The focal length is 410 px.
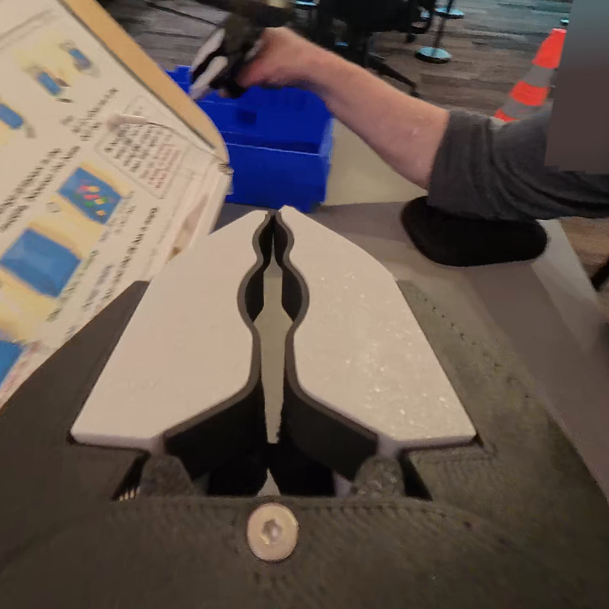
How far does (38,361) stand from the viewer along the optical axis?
0.19 meters

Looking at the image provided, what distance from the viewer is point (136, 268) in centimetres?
24.2

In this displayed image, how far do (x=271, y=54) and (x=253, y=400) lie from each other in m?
0.52

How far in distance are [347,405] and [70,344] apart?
0.172 ft

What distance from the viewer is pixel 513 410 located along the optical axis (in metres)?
0.07

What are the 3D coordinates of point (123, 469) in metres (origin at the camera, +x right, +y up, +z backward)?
(-0.026, -0.023, -0.061)

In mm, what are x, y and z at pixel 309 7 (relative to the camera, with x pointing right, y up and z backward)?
(40, 2472, -3140)

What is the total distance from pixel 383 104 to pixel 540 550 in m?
0.54

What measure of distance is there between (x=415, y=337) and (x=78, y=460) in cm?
6.1

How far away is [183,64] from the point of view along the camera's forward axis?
8.048ft

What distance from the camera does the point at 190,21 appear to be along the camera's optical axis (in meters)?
2.94

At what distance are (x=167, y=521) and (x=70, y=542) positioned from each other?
1.1cm

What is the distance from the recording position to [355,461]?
2.85 inches

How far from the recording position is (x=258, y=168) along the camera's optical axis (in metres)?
0.51

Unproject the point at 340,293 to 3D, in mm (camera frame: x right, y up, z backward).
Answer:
(7, 3, -92)

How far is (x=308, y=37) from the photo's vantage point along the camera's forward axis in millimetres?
2711

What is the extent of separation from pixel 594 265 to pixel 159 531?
78.37 inches

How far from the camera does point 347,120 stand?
20.87 inches
